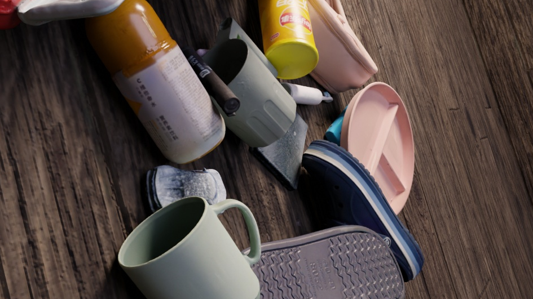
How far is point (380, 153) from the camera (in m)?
0.846
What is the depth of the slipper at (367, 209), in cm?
72.2
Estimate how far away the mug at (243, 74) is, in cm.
59.9
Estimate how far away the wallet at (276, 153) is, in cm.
69.5
